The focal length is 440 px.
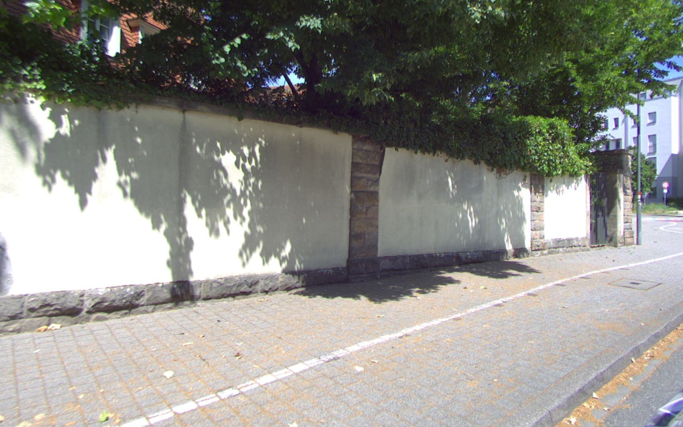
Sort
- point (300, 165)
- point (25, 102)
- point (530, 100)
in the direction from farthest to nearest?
point (530, 100) > point (300, 165) > point (25, 102)

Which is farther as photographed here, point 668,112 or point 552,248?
point 668,112

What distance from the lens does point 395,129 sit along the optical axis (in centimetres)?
727

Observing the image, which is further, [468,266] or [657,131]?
[657,131]

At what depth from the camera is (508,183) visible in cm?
969

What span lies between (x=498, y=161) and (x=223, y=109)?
19.7ft

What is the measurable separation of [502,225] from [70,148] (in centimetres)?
815

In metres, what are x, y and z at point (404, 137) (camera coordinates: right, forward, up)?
(1.05, 7.39, 1.23)

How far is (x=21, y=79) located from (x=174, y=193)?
73.8 inches

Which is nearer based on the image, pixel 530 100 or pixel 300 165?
pixel 300 165

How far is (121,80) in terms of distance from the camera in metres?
5.36

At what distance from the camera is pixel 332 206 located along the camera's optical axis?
264 inches

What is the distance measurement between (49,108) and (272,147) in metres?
2.66

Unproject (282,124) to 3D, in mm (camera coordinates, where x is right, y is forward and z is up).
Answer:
(-837, 6115, 1212)

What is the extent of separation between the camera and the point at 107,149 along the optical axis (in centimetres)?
470

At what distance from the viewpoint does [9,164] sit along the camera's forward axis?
412cm

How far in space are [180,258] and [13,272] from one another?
1648 millimetres

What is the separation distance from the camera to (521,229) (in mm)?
10049

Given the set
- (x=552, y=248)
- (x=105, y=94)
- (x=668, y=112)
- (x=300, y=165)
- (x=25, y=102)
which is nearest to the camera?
(x=25, y=102)

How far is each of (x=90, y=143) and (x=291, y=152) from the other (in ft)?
8.44

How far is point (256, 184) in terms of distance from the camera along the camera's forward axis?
5882mm

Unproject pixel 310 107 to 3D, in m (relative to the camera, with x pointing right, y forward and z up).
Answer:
(-0.51, 7.19, 1.70)

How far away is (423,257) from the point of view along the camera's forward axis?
25.7 feet
